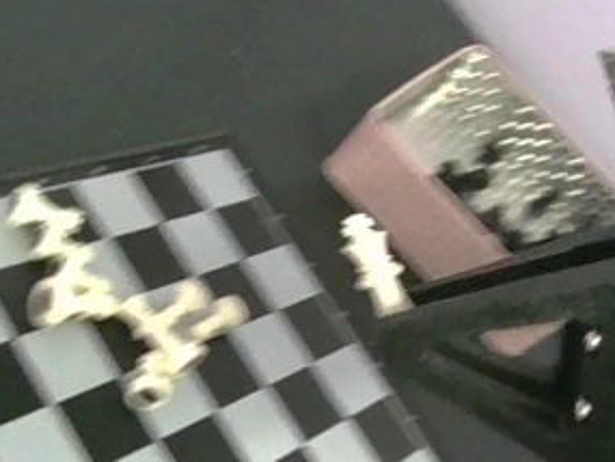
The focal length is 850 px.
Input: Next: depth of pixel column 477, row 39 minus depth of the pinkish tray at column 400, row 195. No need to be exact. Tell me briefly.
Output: By about 0.25 meters.
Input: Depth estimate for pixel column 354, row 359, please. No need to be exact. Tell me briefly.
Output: 0.43 meters.
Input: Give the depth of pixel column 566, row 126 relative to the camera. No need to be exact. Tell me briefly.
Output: Close to 0.77 meters.
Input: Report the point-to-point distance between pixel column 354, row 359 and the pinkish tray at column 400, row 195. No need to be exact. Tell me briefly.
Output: approx 0.12 meters
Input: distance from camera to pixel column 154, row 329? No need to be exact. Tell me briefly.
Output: Close to 0.36 meters.
